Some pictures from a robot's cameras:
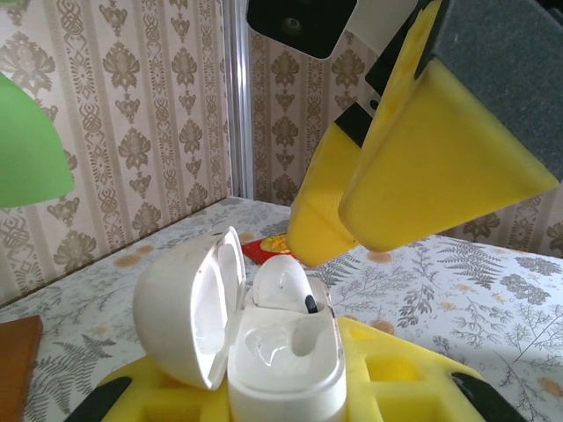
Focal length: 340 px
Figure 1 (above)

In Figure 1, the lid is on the left.
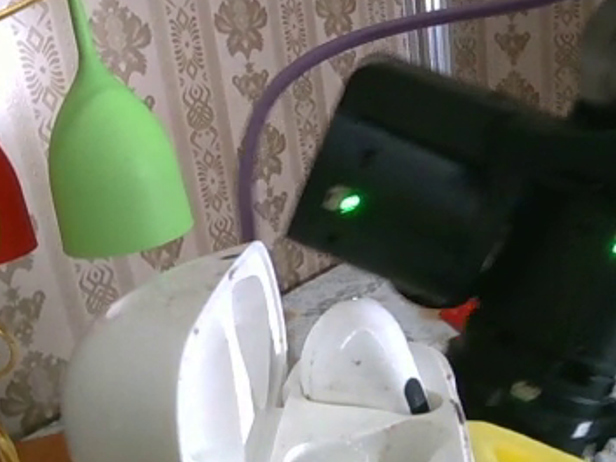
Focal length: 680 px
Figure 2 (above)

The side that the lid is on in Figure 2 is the left.
